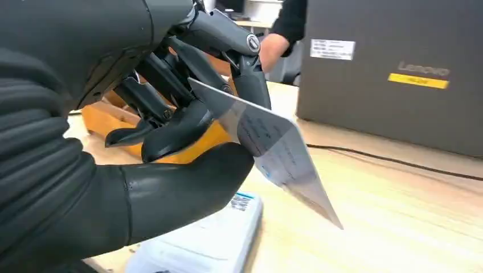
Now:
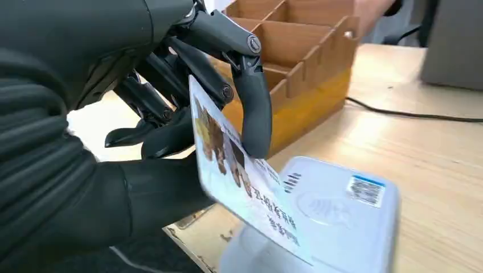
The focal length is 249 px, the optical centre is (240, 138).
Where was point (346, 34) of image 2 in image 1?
hidden
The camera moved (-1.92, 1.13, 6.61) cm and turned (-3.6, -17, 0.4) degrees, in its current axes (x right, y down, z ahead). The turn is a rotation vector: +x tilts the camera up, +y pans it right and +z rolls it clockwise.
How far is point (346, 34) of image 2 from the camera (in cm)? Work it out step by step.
Same point in image 1: hidden, so can't triangulate
Estimated depth ≈ 25.6 cm
